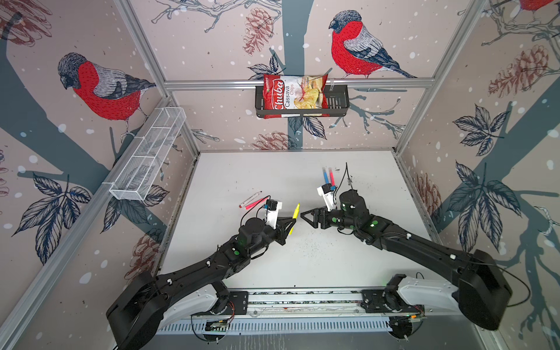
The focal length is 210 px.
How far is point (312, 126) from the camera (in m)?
1.175
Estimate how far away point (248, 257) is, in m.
0.620
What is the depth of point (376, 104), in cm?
106.1
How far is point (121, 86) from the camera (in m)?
0.741
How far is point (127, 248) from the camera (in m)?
0.775
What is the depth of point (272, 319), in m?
0.721
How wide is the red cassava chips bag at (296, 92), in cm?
13.3
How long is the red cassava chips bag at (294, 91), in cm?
25.0
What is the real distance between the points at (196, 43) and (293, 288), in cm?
101.5
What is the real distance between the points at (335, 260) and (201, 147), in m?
0.947
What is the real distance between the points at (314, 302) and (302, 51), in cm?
97.3
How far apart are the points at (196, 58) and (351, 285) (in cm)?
111.8
